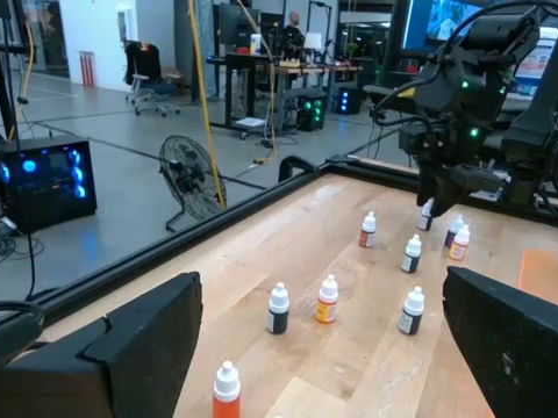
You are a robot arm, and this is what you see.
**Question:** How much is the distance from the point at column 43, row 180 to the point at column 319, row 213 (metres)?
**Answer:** 1.91 metres

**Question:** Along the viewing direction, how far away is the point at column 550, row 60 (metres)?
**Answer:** I'd estimate 0.59 metres.

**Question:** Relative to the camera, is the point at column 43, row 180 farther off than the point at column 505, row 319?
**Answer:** Yes

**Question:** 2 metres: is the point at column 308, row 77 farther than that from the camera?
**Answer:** Yes

